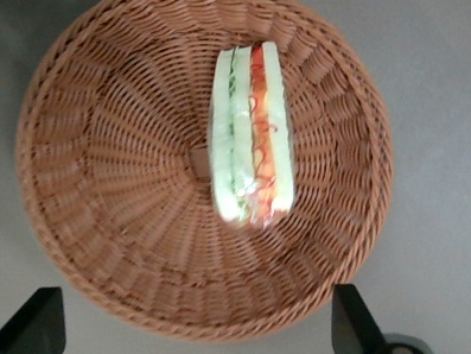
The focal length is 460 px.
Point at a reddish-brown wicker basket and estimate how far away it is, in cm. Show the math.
Position in the image: (114, 126)
Edges: (21, 121), (389, 195)
Span in the image = sqrt((389 - 21)^2 + (195 - 121)^2) = 375 px
True span ≈ 28.9 cm
Distance from the camera = focal length * true span / span in the image = 460 * 28.9 / 375 = 35.5 cm
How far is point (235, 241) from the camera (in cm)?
40.9
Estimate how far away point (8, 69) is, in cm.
39.9
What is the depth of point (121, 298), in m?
0.387
